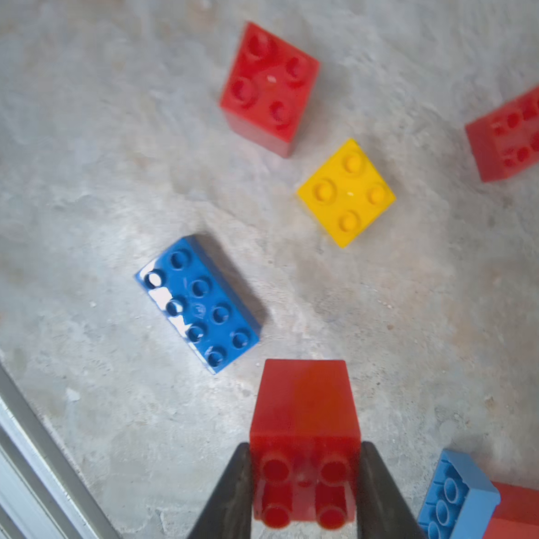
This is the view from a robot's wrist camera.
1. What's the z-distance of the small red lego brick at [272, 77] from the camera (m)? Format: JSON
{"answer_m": 0.124}
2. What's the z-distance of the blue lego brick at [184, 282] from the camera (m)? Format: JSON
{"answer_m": 0.157}
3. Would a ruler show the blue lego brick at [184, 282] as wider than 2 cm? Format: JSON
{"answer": true}
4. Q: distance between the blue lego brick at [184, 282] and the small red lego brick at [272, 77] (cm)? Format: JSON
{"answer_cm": 9.7}
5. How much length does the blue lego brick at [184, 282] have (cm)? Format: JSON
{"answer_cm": 6.3}
